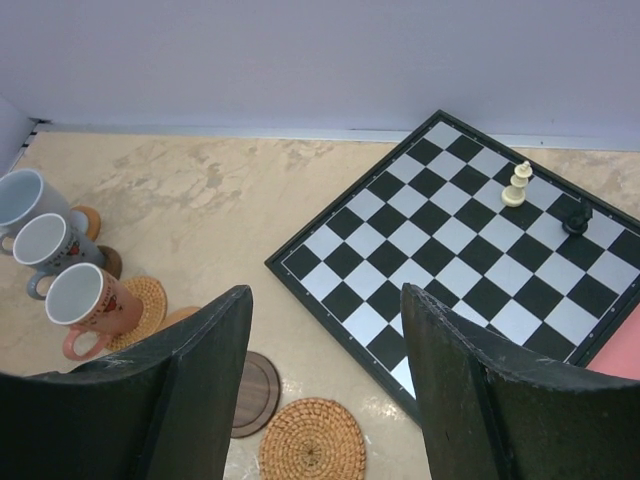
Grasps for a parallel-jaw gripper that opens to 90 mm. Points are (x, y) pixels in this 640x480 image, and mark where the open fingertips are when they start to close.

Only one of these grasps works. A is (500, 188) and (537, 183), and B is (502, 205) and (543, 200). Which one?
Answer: A

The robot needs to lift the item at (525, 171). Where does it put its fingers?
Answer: [[500, 181], [535, 191]]

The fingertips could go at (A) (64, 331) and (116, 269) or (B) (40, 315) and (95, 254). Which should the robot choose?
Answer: A

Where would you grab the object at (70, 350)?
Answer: [[64, 333], [119, 270]]

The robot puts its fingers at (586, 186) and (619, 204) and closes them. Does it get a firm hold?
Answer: No

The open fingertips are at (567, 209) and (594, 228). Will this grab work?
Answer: Yes

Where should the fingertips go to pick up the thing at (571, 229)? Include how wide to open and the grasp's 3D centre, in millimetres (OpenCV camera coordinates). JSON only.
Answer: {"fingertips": [[563, 207], [598, 229]], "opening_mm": 41, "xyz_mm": [270, -30, 417]}

